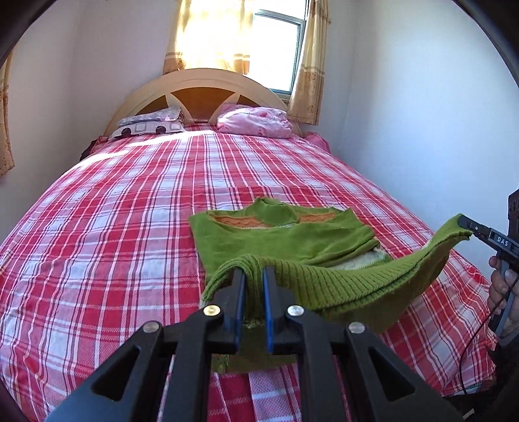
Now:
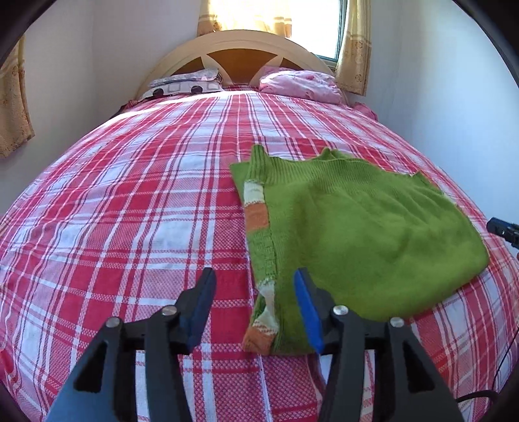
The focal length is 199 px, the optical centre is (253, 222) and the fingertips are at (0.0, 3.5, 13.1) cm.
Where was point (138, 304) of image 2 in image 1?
[137, 309]
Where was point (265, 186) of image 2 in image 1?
[208, 236]
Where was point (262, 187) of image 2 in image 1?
[206, 237]
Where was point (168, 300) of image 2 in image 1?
[155, 306]
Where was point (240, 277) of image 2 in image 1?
[194, 291]
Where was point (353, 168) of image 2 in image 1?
[277, 213]
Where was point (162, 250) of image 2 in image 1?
[147, 278]
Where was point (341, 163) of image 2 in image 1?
[269, 209]
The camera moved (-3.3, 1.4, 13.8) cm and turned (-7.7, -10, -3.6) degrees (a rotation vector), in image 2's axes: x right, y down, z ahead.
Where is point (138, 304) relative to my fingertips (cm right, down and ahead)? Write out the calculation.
Match in image 1: (137, 309)
Lens distortion: too large to triangulate
Depth: about 14.2 cm
Right of the camera: about -10.0 cm
Down from the camera: about 7.2 cm
From the fingertips = (right, down, depth) - fingertips = (-10.0, 7.2, 14.2) - (0.0, 3.5, 13.1) = (-10.0, 3.7, 1.1) cm
Would the fingertips close on that exact spot? no
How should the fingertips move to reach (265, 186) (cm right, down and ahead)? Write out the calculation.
Match in image 1: (208, 236)
Lens distortion: too large to triangulate
Depth: about 23.1 cm
Right of the camera = (x - centre x) * depth / focal length = (265 - 253) * 23.1 / 199 = 1.4 cm
Down from the camera = (y - centre y) * depth / focal length = (186 - 222) * 23.1 / 199 = -4.2 cm
From the fingertips = (right, down, depth) - fingertips = (1.4, -4.2, 23.1) - (0.0, 3.5, 13.1) = (1.4, -7.7, 10.0) cm
Would the fingertips close on that exact spot? no
